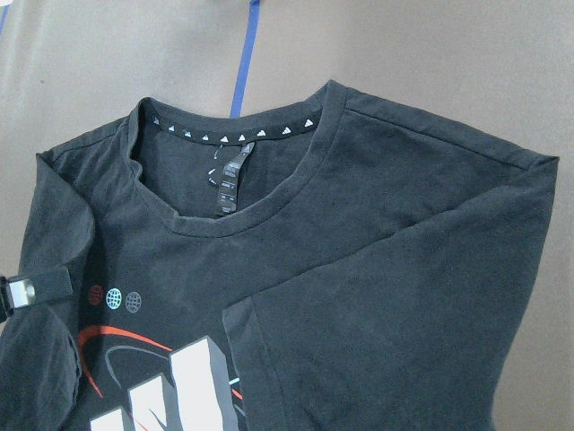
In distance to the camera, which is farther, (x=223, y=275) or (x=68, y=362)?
(x=68, y=362)

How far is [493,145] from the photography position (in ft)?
0.833

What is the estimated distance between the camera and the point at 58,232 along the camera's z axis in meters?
0.405

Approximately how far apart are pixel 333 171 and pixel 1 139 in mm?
422

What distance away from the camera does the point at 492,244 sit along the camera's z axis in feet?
0.795

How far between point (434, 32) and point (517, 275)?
171 millimetres

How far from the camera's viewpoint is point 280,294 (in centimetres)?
29.4

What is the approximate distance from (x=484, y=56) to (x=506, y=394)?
0.207 metres

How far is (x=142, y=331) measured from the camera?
342 mm

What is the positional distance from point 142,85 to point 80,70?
3.94 inches

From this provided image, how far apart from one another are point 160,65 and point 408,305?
31.3 centimetres

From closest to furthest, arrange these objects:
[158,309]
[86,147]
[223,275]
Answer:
[223,275] → [158,309] → [86,147]

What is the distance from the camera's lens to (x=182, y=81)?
381 millimetres

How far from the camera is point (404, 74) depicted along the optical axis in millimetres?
291

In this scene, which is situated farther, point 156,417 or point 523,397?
point 156,417

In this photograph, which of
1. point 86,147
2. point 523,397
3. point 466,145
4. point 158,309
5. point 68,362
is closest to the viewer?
point 523,397

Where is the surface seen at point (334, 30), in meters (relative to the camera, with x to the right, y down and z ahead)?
(0.036, -0.142, 0.323)

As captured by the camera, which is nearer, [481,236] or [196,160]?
[481,236]

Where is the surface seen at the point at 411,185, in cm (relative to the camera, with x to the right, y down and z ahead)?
(8.1, -1.9, 27.1)

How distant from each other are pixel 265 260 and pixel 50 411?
24.6cm

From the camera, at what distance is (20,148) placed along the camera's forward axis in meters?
0.468

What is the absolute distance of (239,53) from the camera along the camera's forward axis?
1.178ft

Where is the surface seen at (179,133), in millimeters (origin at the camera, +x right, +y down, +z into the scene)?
(-96, -71, 366)
